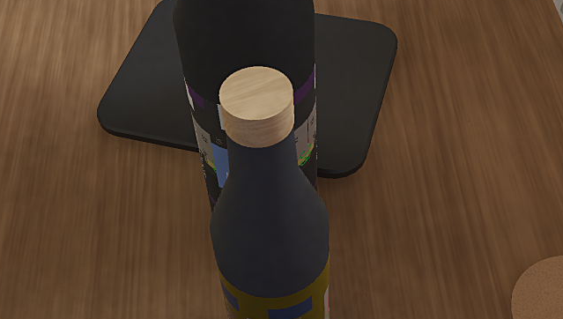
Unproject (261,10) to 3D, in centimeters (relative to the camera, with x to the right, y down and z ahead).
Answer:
(-1.0, -7.3, 38.2)

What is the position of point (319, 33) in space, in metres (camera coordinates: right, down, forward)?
(0.032, -0.108, 0.662)

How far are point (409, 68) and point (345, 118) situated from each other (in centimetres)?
8.4

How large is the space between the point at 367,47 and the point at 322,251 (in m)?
0.307

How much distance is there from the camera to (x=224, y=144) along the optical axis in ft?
1.473

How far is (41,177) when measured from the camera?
0.589m

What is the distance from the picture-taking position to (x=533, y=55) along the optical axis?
64.7 cm

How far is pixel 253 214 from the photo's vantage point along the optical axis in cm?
35.0

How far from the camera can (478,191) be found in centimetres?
56.2

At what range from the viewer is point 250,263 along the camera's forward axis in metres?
0.366

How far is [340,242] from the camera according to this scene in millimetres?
540

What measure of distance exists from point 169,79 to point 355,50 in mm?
156

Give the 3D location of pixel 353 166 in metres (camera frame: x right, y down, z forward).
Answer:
(0.053, 0.006, 0.570)

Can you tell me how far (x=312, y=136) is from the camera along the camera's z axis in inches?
18.67

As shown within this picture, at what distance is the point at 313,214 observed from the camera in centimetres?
36.6
